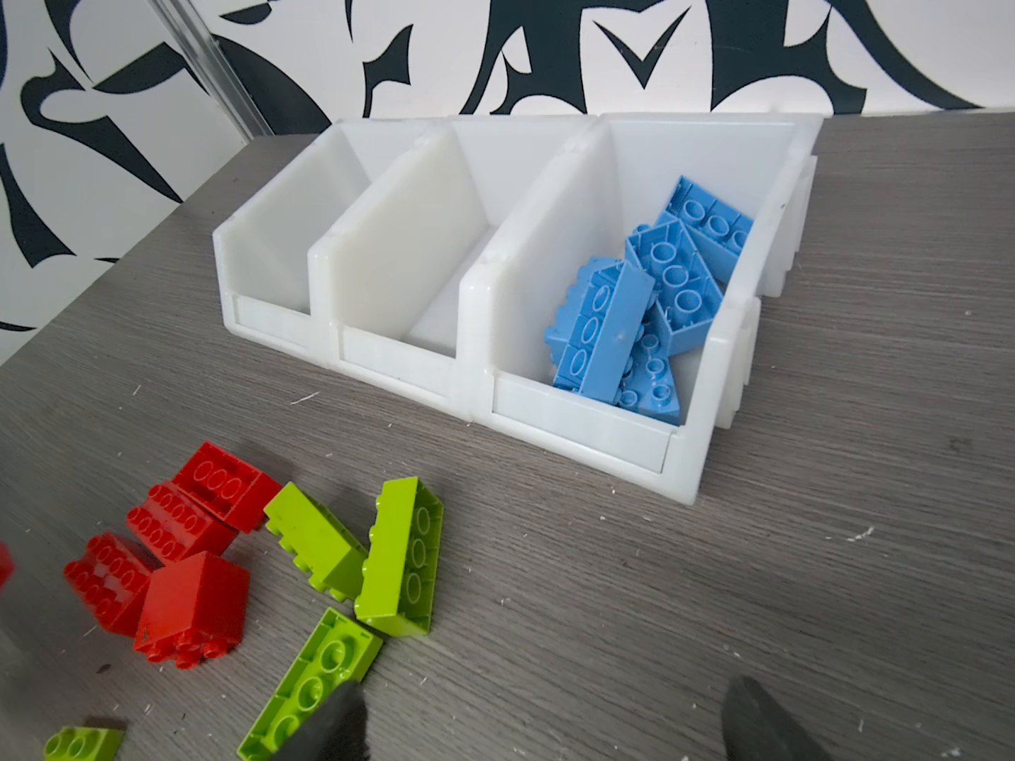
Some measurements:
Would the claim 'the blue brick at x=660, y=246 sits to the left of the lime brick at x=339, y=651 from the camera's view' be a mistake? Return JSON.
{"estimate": "yes"}
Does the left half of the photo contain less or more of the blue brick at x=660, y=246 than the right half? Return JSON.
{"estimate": "less"}
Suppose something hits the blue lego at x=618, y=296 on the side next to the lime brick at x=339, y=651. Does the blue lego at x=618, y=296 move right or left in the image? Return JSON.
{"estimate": "right"}
